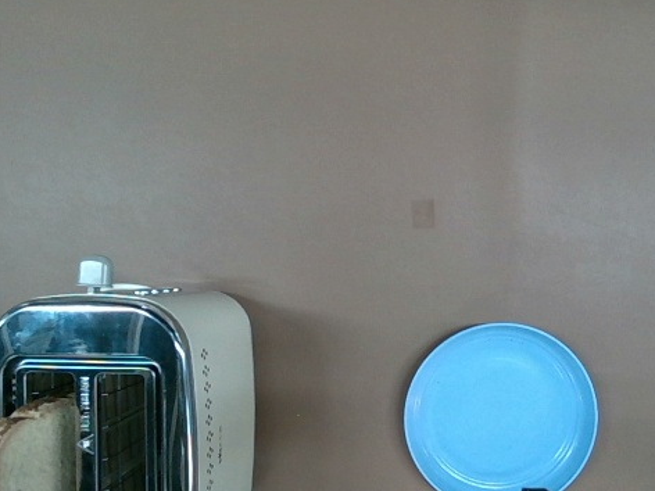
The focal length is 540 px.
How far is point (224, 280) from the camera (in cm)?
56.8
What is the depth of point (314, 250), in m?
0.566
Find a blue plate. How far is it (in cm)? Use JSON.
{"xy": [500, 416], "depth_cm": 56.8}
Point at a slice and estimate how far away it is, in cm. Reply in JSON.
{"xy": [22, 479], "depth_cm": 37.0}
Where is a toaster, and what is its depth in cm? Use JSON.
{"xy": [151, 361], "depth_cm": 38.9}
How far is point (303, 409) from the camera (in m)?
0.575
